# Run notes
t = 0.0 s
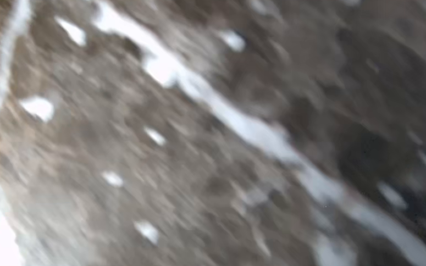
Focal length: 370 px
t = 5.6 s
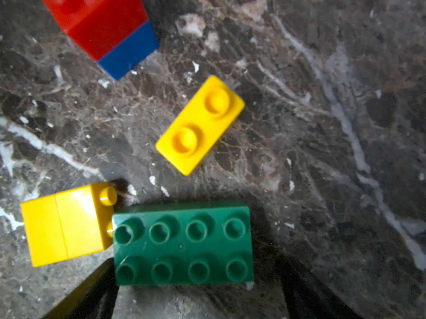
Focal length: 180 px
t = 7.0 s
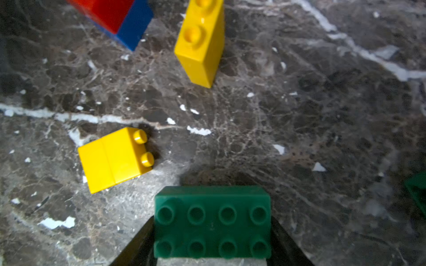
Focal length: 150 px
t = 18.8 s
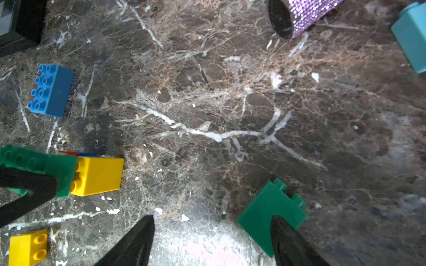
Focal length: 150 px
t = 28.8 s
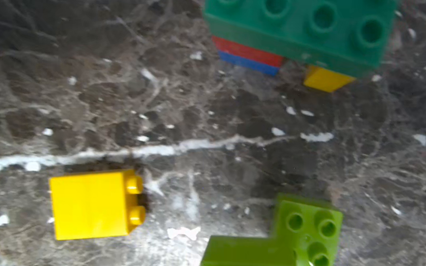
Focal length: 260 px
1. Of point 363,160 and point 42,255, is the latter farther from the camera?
Yep
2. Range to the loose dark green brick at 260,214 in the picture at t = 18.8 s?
11.0 centimetres
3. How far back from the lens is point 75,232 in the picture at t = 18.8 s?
17.6 centimetres
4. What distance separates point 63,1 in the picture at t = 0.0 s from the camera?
10.5 centimetres
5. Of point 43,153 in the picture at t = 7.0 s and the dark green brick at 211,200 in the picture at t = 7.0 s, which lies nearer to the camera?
The dark green brick at 211,200 in the picture at t = 7.0 s
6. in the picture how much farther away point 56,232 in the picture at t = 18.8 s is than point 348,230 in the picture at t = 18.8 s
7.7 centimetres
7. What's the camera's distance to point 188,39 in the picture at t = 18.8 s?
16.8 centimetres
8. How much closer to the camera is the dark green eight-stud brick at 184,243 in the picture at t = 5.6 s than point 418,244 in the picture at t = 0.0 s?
3.1 centimetres
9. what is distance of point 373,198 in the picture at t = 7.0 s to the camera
9.9 centimetres
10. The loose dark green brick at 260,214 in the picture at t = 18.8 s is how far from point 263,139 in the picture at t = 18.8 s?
5.6 centimetres
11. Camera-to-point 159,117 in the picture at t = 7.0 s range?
11.4 centimetres
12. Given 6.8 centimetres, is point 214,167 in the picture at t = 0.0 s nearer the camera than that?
Nope
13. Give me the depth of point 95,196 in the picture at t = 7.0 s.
11.8 centimetres
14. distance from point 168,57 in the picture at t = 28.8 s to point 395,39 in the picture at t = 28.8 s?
12.7 centimetres
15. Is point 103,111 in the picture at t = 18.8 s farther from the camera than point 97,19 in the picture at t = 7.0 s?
Yep
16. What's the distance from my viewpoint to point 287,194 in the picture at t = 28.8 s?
14.5 centimetres
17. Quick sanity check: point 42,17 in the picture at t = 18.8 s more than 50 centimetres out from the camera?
Nope
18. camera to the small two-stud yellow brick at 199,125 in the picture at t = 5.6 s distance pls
6.3 centimetres
